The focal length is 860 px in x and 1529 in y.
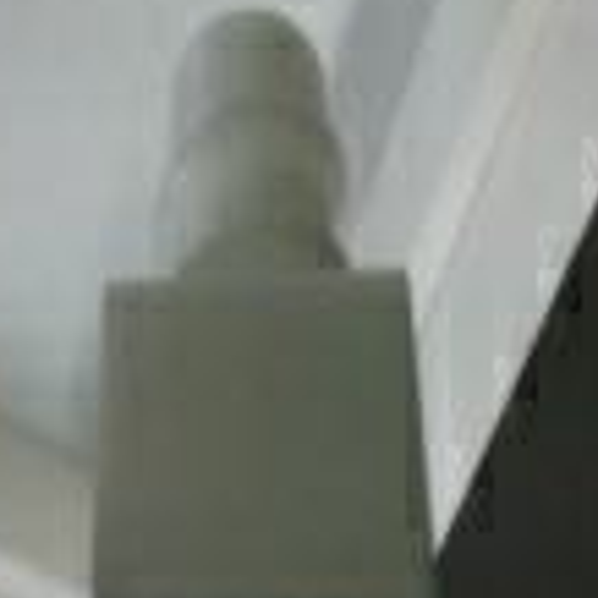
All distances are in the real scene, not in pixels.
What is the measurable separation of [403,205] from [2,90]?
0.08 m

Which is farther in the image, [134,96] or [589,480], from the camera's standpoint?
[589,480]

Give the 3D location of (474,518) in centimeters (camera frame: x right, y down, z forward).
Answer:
(4.4, 3.1, 22.7)

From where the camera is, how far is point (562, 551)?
0.23 metres

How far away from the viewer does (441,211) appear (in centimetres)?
16.0

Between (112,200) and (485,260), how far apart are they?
7.5cm

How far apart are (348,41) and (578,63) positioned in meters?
0.04

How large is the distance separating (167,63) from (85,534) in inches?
2.43

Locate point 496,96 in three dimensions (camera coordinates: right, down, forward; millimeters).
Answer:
(33, -20, 154)

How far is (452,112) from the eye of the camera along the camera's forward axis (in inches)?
6.27

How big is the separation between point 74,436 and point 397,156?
0.08 m

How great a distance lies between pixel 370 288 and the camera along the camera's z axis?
0.261ft

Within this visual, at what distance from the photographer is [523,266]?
165 millimetres

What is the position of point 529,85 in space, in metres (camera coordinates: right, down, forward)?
(0.039, -0.020, 0.153)

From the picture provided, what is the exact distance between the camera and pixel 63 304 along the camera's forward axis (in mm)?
187

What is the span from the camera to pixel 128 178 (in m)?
0.18

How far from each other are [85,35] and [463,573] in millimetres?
127

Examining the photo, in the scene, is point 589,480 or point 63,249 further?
point 589,480

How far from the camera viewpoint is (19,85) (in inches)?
6.67

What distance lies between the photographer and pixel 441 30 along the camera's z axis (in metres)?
0.17
